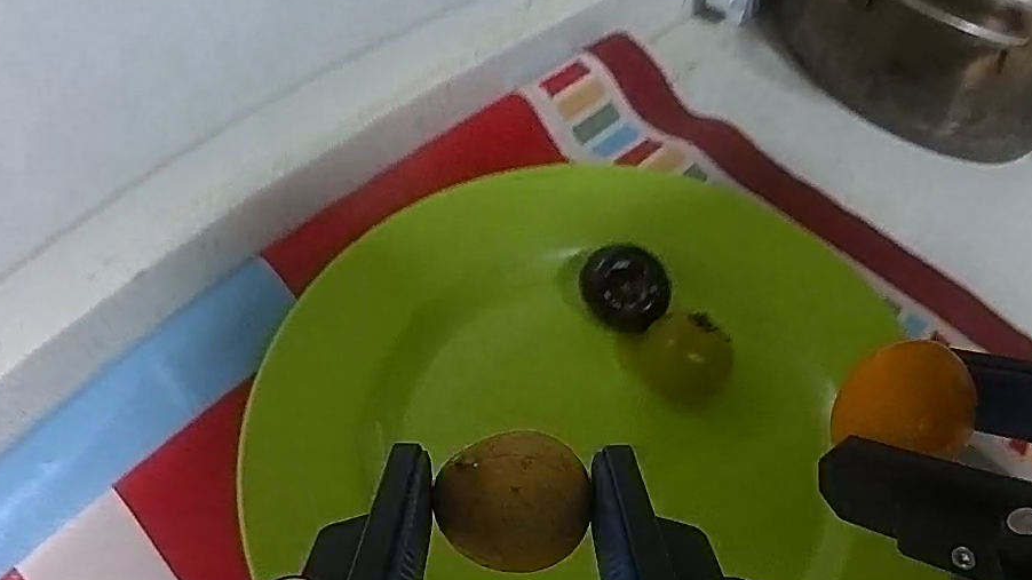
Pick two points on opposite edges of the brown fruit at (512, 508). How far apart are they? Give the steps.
Real size ≈ 2.4 cm
Endpoints: (512, 431), (512, 571)
Apparent size = 571 - 431 = 140 px
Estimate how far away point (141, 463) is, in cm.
20.4
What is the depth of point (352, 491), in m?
0.193
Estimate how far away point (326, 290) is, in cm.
22.9
